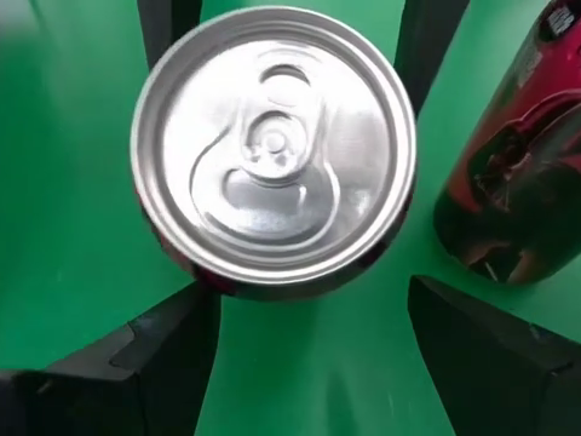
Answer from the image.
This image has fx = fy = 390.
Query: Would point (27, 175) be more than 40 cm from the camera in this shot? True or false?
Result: false
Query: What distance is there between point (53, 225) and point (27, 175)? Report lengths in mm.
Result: About 45 mm apart.
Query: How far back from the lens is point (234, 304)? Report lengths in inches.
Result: Roughly 7.1 in.
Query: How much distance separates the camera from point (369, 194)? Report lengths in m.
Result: 0.085 m or so.
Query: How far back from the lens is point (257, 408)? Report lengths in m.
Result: Around 0.154 m.
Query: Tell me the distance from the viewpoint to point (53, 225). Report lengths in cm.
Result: 20.1 cm or so.
